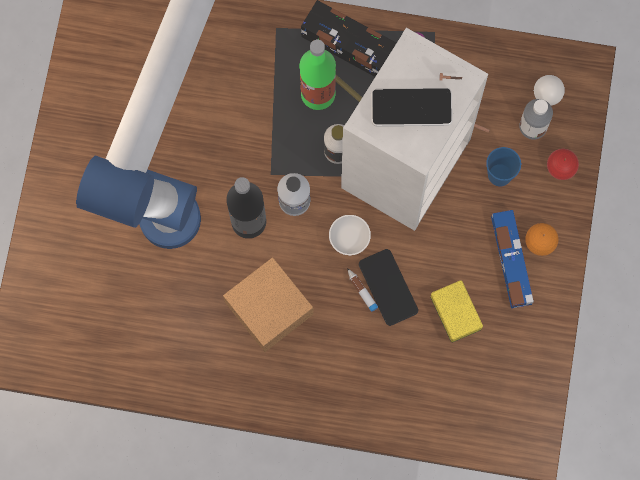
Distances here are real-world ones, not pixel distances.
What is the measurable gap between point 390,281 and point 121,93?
72.7 cm

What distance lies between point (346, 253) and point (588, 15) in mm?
1372

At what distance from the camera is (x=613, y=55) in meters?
3.837

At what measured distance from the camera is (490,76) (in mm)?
3826

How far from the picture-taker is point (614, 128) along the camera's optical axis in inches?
182.80

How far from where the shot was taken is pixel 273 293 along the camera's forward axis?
3636 millimetres

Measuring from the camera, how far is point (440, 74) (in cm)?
335.2

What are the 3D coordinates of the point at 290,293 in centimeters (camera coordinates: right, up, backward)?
(-6.2, -11.2, -363.5)

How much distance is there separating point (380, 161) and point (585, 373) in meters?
1.321

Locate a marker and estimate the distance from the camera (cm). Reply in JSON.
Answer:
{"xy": [362, 290], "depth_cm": 369.6}

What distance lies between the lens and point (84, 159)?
378.6cm

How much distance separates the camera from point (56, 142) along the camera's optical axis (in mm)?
3795

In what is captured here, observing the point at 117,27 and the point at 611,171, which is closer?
the point at 117,27

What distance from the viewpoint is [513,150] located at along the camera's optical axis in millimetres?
3695

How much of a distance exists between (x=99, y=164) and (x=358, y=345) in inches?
33.54

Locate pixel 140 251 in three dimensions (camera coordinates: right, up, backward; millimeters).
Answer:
(-387, -25, -3737)

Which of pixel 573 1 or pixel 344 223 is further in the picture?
pixel 573 1
